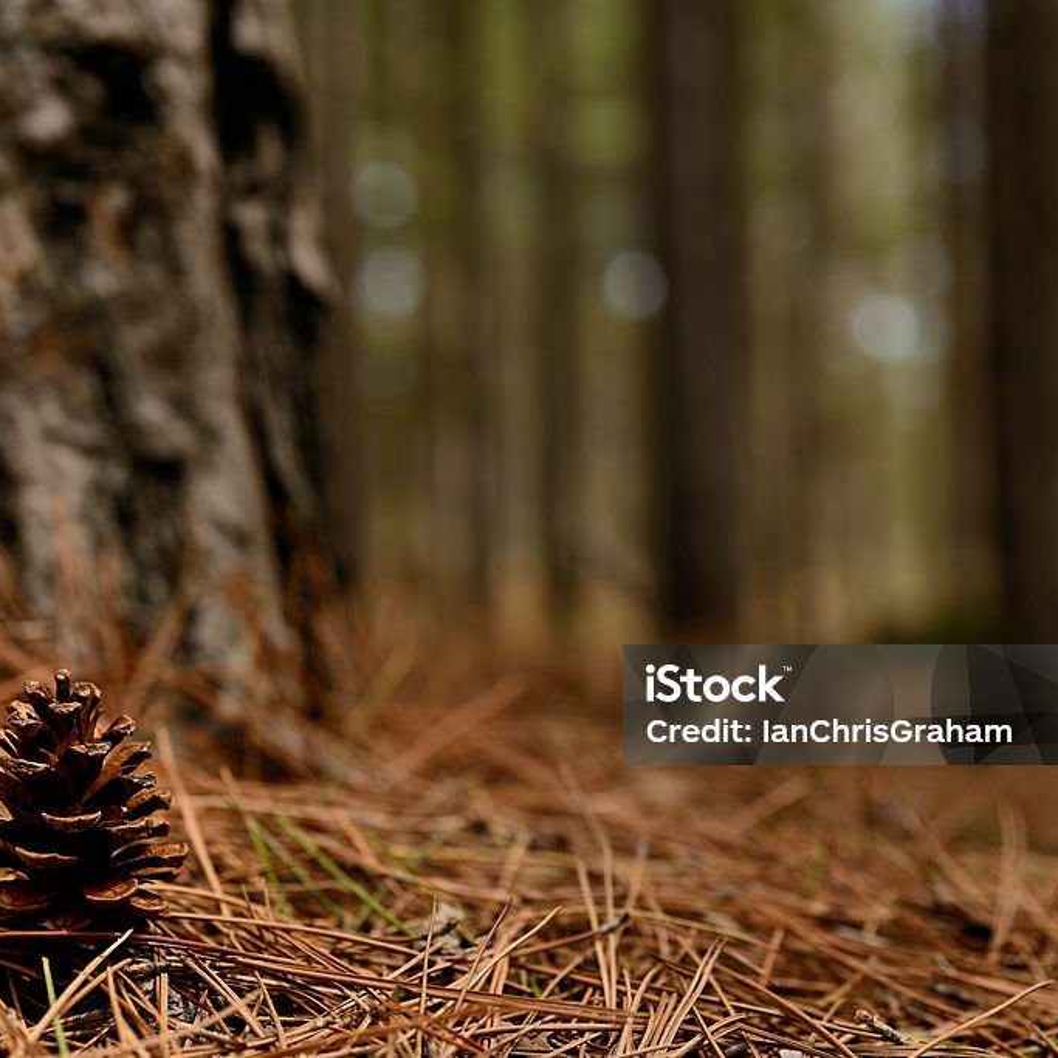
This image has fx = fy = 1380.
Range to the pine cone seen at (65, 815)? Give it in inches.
11.3 inches
